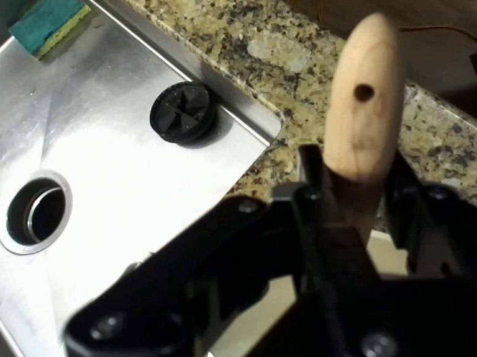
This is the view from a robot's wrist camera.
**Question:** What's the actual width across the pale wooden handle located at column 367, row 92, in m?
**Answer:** 0.023

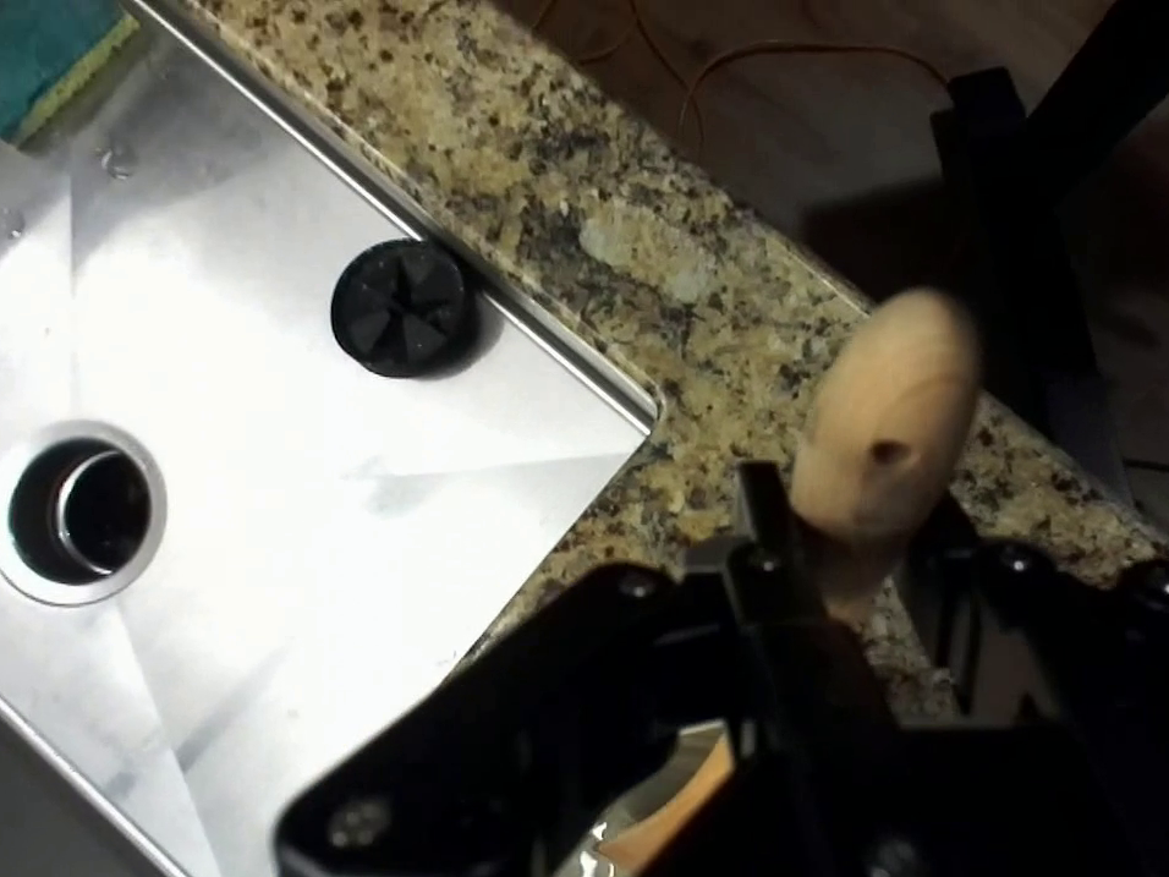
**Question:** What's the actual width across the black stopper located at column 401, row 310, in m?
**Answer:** 0.082

